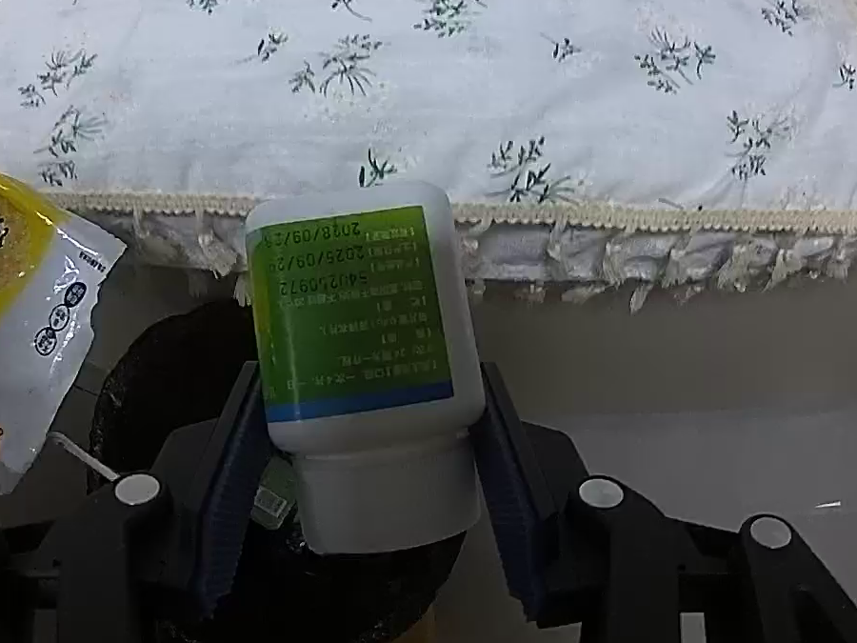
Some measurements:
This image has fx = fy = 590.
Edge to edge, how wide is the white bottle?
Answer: That'd be about 3.9cm.
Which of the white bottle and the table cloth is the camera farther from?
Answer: I think the table cloth.
